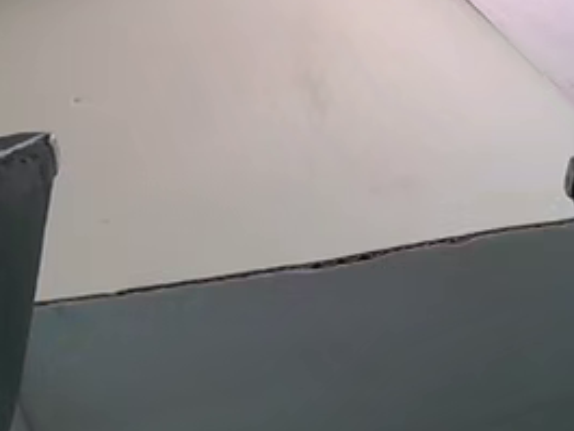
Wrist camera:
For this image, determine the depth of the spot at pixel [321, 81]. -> ~31.4 cm
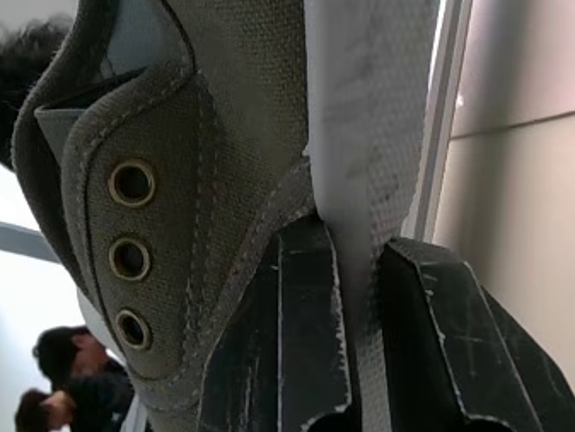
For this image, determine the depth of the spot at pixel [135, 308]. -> ~13.0 cm
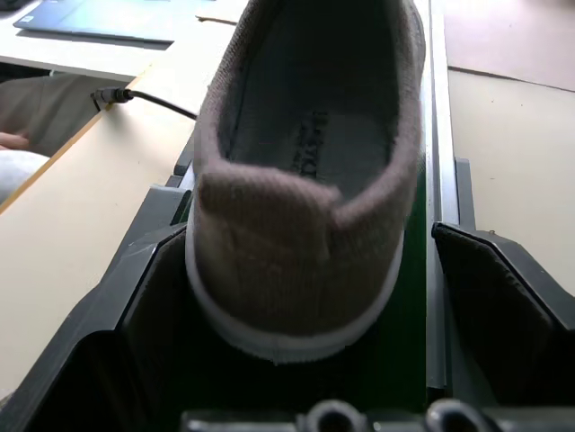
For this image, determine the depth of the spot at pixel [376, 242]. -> ~6.4 cm
